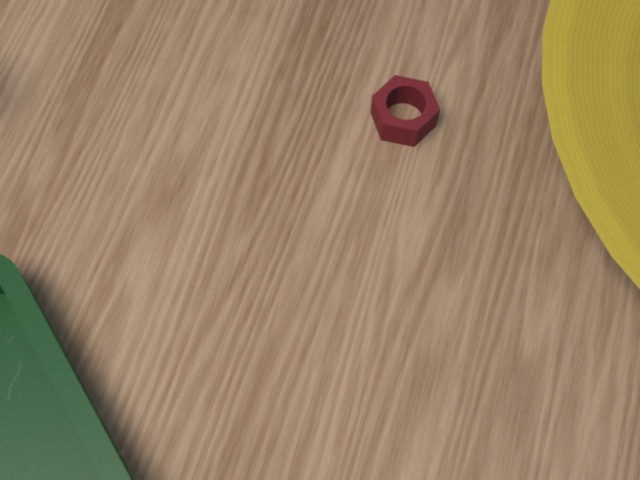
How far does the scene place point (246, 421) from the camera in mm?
274

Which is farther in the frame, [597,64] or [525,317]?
[597,64]

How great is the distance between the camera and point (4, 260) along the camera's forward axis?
274 millimetres

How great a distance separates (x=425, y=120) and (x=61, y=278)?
123 mm

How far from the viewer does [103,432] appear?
9.96 inches

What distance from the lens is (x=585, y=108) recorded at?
0.302 metres

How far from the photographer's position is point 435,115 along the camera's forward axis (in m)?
0.308

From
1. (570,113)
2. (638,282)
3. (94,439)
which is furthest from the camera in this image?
(570,113)

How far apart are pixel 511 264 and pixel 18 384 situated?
15.0 cm

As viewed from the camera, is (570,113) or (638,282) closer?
(638,282)

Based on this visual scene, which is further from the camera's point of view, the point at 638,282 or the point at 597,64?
the point at 597,64

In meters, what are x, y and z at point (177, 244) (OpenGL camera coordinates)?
(-0.044, -0.001, -0.298)

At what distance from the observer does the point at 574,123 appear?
0.976ft

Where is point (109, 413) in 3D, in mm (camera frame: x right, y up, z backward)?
(-60, -49, -275)

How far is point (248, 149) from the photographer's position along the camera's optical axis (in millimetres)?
313

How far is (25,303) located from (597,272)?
0.169 m

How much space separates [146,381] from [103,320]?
23 mm

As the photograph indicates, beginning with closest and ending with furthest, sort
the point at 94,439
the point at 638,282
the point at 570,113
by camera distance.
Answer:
the point at 94,439 < the point at 638,282 < the point at 570,113

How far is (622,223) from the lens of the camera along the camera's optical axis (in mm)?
283

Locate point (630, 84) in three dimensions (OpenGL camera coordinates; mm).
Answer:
(100, 50, -313)

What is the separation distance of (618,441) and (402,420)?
2.41 inches

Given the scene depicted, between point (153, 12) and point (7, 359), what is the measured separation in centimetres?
13.1

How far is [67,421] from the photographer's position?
10.65 inches
